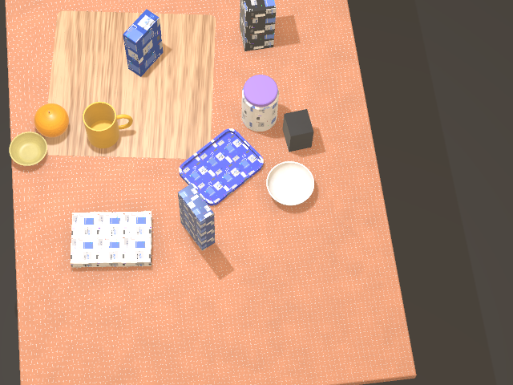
By my estimate, the box seen at 297,130 is 9 ft from the camera.
Of the tray seen at 221,166 and point 469,310, the camera is farther from point 469,310.
As the crow flies, point 75,314 to the box seen at 297,130 is 2 ft.
